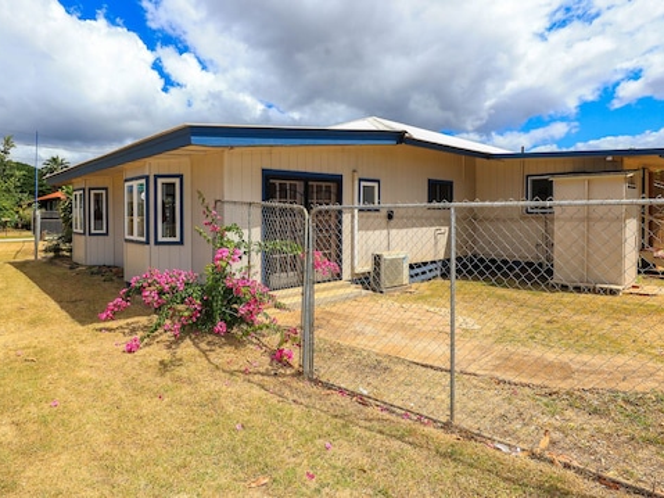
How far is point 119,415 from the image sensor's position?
3.54 meters

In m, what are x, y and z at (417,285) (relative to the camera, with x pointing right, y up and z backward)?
(1.85, -0.79, -10.16)

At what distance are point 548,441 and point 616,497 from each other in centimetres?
62

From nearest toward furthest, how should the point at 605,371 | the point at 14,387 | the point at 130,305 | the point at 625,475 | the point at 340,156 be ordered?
the point at 625,475 < the point at 14,387 < the point at 605,371 < the point at 130,305 < the point at 340,156

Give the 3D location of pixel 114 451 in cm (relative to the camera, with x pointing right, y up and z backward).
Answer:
(-149, -139, -302)

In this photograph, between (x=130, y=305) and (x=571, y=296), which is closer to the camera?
(x=130, y=305)

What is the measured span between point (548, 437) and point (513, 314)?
428 centimetres

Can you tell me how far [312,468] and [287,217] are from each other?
5.91 m

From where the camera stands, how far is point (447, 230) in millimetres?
11727

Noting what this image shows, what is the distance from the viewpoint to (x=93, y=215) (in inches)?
481

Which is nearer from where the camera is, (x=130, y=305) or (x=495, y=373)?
(x=495, y=373)

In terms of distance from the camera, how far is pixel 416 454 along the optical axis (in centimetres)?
307

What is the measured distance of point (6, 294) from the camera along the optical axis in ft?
27.0

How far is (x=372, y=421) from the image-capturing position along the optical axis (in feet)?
11.6

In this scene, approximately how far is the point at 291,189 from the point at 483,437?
5728 mm

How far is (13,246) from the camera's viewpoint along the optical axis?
1890 centimetres

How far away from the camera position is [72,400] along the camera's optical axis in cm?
378

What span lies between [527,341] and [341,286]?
3.58 meters

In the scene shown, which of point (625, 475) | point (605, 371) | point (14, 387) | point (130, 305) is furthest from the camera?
point (130, 305)

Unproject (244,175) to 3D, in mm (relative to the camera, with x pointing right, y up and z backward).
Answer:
(-1422, 1191, -7294)

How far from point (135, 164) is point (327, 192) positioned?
12.4ft

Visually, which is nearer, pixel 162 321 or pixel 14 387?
pixel 14 387

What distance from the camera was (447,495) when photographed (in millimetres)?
2638
